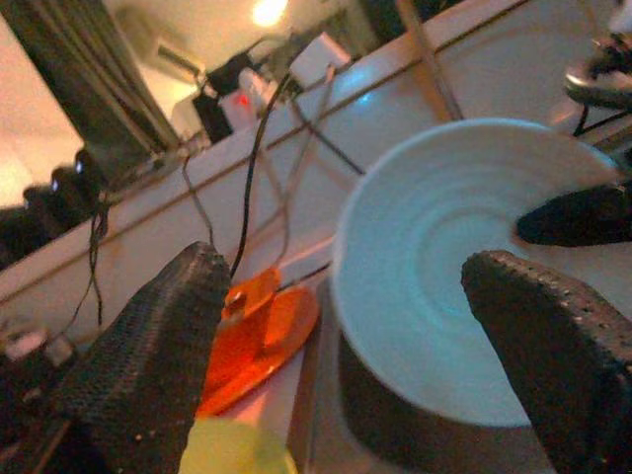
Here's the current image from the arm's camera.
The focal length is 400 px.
What distance separates the surface at 322,298 from the surface at 412,255? Answer: 0.263 m.
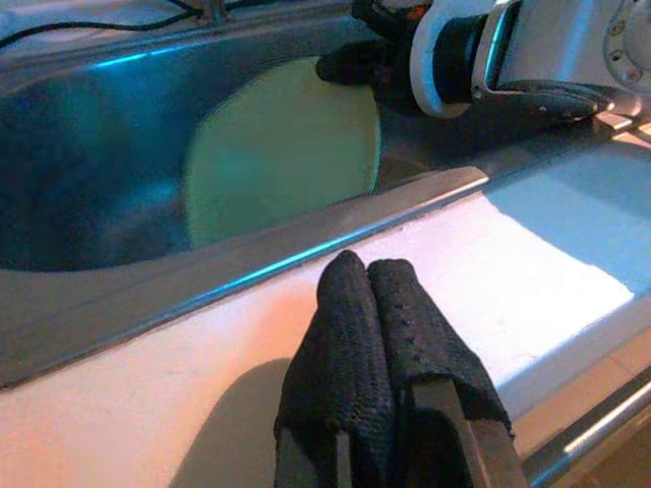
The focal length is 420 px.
What distance separates the surface at 281,224 from the surface at 72,162? Answer: 0.336 m.
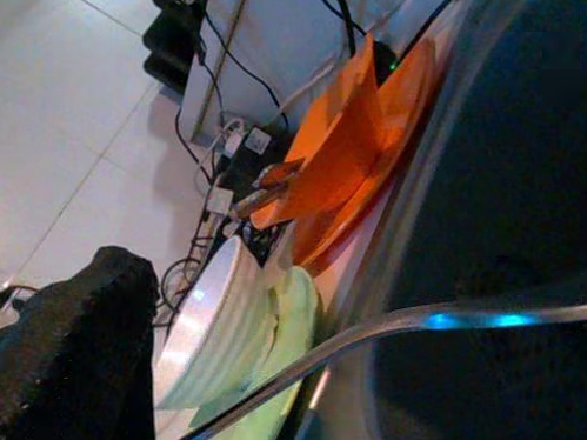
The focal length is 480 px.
What distance separates the surface at 292,279 from the surface at 414,219? Answer: 0.134 m.
